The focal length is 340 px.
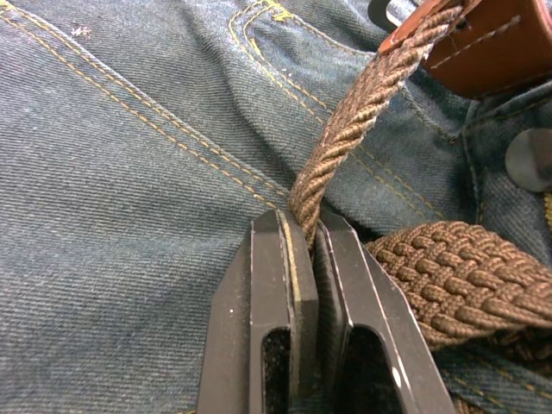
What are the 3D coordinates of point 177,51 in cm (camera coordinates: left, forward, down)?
(3.8, 13.1, -5.9)

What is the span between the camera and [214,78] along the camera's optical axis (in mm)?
126

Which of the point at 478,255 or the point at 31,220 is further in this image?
the point at 31,220

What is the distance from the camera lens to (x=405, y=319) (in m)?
0.058

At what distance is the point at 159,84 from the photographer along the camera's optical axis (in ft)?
0.407

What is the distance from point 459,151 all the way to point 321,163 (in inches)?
2.67

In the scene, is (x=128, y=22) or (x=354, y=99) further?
(x=128, y=22)

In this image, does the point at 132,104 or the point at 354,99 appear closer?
the point at 354,99

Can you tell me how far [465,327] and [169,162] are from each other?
3.61 inches

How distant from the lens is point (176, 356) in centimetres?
8.4

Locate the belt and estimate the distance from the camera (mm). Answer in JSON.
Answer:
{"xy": [457, 276], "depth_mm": 70}

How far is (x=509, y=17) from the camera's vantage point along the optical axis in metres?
0.087

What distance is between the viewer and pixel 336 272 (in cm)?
6.5

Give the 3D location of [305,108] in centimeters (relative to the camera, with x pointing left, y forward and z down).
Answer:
(-1.1, 12.0, -3.4)

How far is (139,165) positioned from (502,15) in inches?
4.36

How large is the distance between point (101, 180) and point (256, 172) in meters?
0.048

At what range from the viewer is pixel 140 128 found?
0.375 feet

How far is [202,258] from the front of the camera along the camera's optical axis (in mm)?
97
